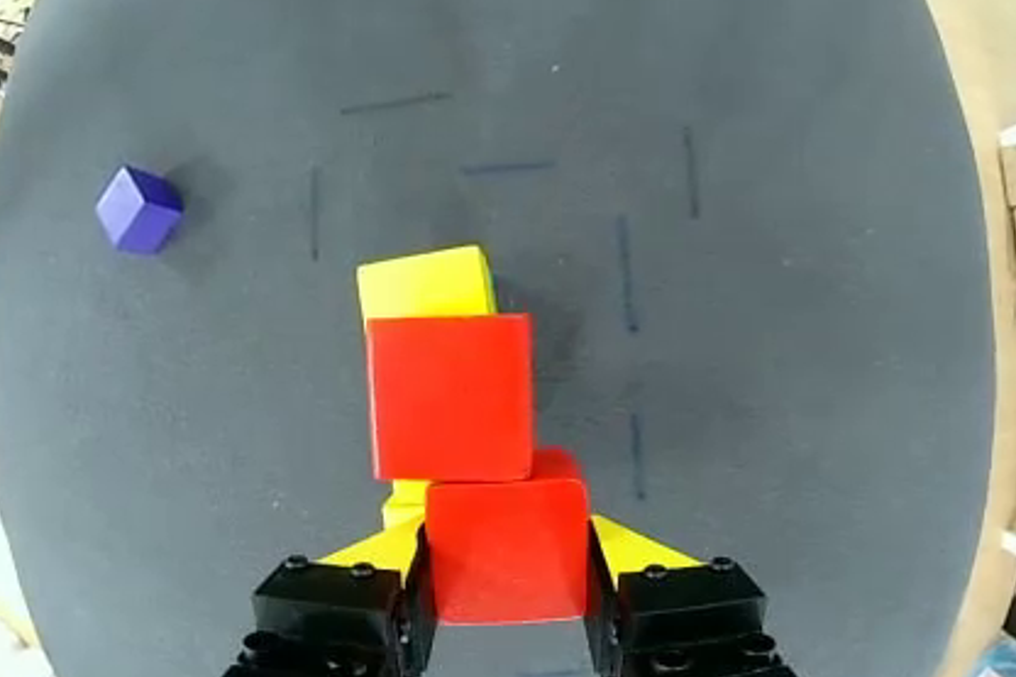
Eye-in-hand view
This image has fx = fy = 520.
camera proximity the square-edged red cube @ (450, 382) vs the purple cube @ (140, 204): the square-edged red cube
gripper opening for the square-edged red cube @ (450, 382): 2.9 centimeters
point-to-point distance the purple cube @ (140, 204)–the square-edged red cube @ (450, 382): 19.9 centimeters
